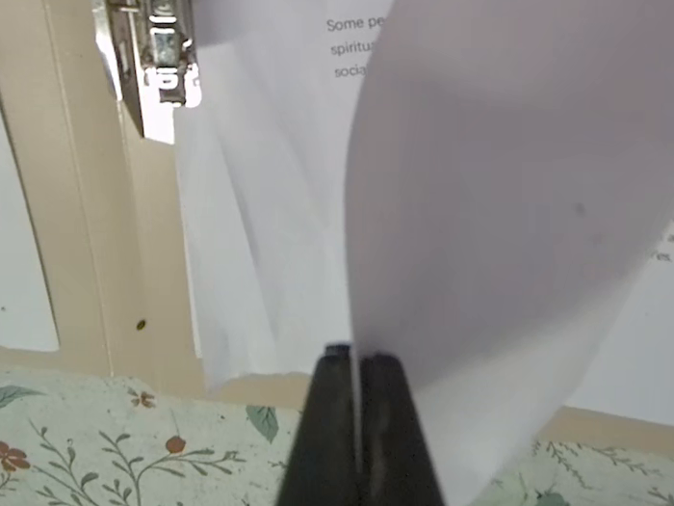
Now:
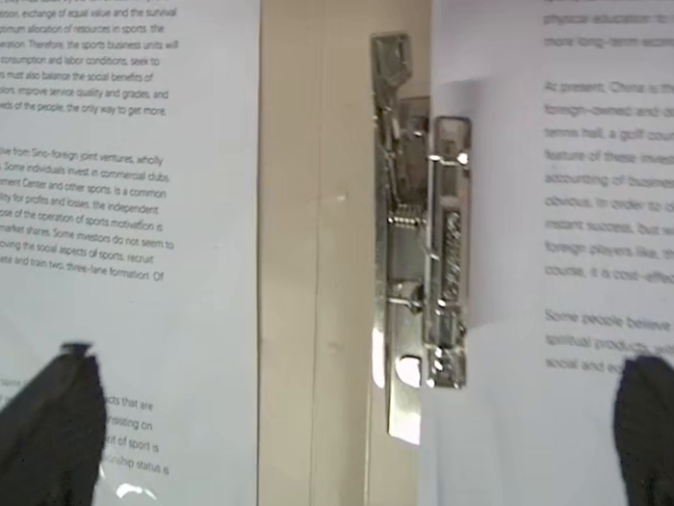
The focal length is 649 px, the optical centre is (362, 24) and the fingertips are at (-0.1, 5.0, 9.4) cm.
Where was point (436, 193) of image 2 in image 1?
out of view
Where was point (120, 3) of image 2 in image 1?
out of view
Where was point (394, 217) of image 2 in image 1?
out of view
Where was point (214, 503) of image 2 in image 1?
out of view
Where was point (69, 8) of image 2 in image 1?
out of view
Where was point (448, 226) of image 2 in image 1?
out of view
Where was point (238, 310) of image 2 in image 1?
out of view
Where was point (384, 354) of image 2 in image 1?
[119, 65]
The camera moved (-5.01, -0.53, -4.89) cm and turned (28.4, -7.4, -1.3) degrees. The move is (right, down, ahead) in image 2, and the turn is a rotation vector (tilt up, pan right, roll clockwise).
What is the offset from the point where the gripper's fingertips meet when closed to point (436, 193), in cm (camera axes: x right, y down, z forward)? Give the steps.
Same point in image 1: out of view, so can't triangulate
Estimated depth ~ 18.5 cm
Right of the camera ~ 2.1 cm
Down from the camera ~ 4.5 cm
From the fingertips = (right, down, depth) - fingertips = (2.1, 4.5, 18.5) - (-0.1, 5.0, 9.4) = (2.2, -0.5, 9.1) cm
If I closed now, would that point be between the fingertips? no
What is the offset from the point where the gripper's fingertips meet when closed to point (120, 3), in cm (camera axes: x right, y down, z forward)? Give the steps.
Same point in image 1: out of view, so can't triangulate
Estimated depth ~ 23.8 cm
Right of the camera = (x - centre x) * depth / focal length = (120 - 362) * 23.8 / 649 = -8.9 cm
Down from the camera = (y - centre y) * depth / focal length = (3 - 24) * 23.8 / 649 = -0.8 cm
From the fingertips = (right, down, depth) - fingertips = (-8.9, -0.8, 23.8) - (-0.1, 5.0, 9.4) = (-8.8, -5.8, 14.4) cm
If I closed now, would that point be between the fingertips? no
